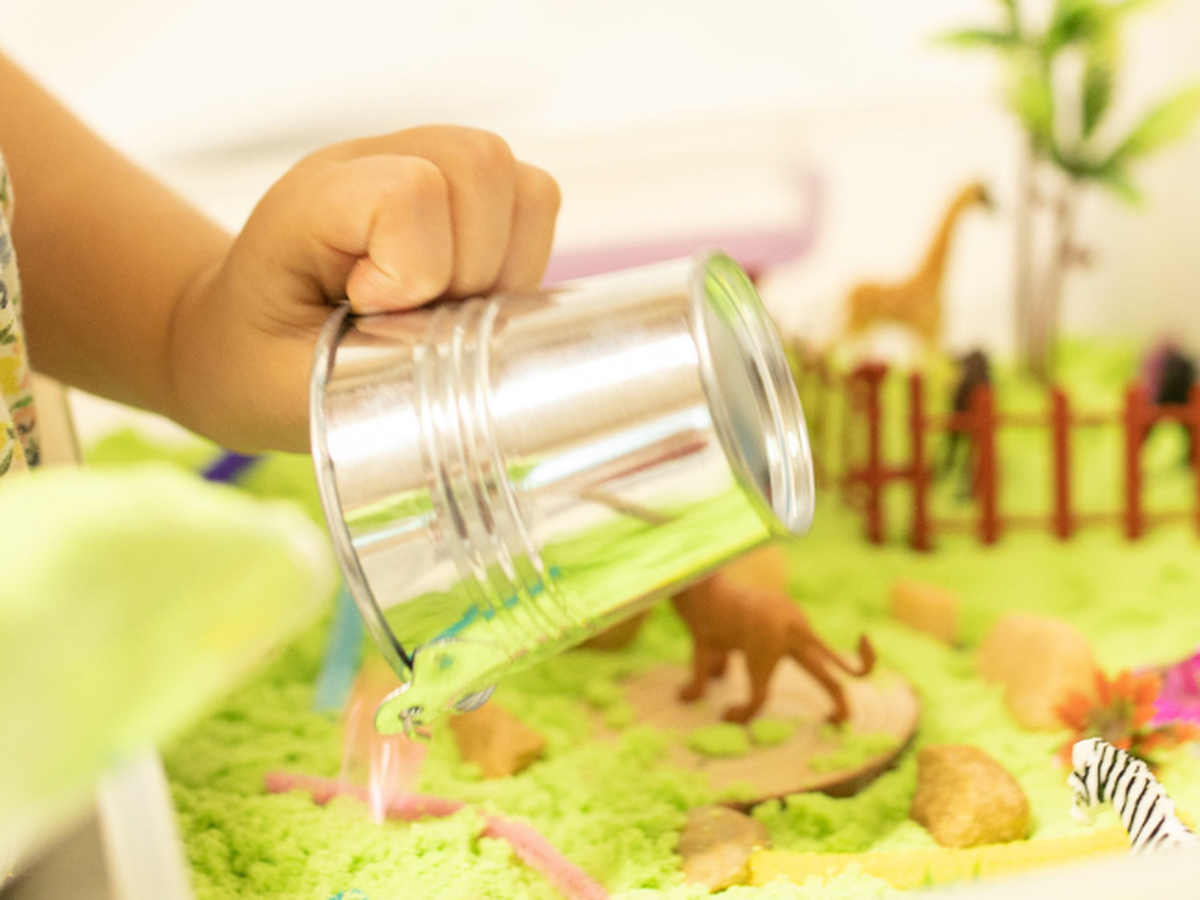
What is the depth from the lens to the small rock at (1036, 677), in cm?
64.6
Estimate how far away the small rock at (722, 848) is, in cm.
54.7
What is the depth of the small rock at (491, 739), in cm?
59.6
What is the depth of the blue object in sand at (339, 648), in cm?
63.7
